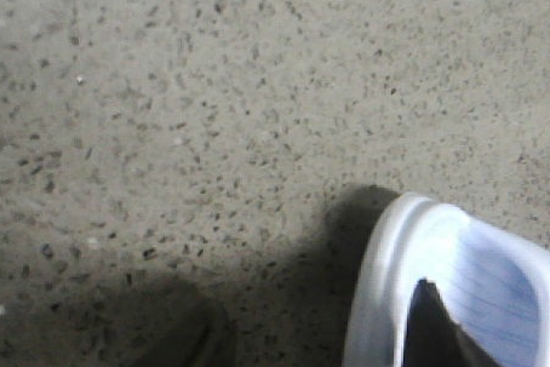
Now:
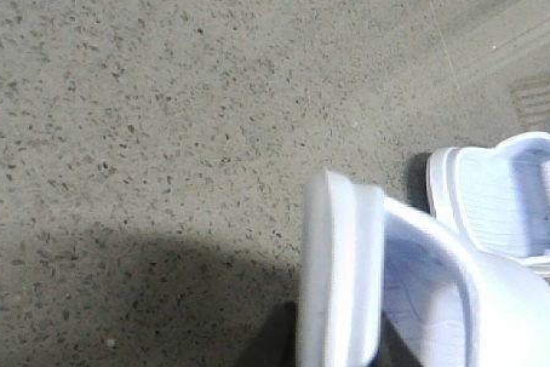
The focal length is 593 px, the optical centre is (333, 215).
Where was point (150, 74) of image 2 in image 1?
out of view
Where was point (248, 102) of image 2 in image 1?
out of view
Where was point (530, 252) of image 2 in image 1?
out of view
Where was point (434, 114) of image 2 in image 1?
out of view
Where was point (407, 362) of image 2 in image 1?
on the gripper
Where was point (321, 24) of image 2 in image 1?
out of view
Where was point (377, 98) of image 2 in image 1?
out of view
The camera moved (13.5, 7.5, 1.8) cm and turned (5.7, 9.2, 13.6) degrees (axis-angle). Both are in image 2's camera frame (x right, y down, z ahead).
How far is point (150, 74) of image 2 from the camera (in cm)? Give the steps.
In image 1: out of view, so can't triangulate
Depth ≈ 24.5 cm
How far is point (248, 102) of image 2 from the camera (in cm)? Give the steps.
In image 1: out of view, so can't triangulate
Depth ≈ 28.4 cm
